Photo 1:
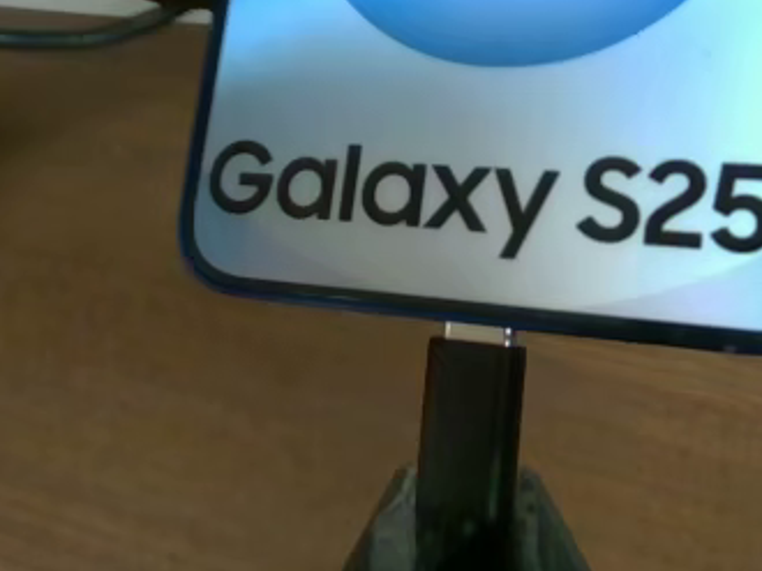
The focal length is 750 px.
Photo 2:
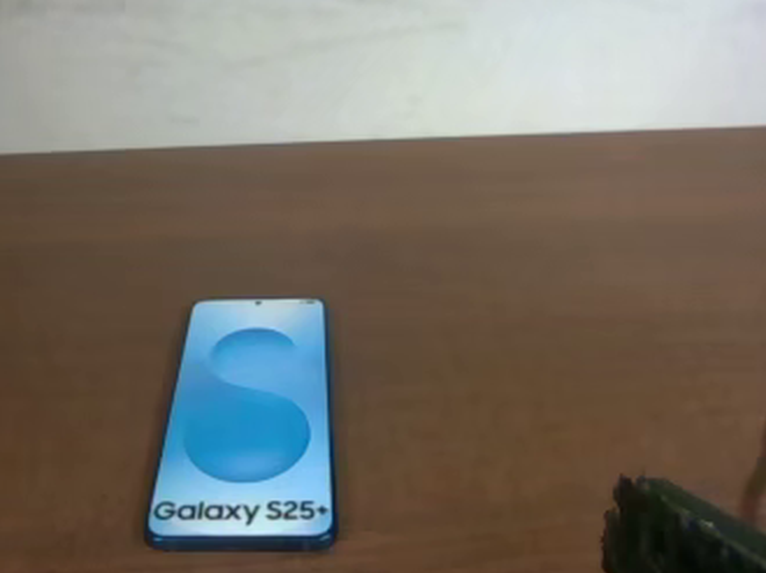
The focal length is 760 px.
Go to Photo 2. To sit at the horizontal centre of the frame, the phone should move right.
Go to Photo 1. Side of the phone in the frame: right.
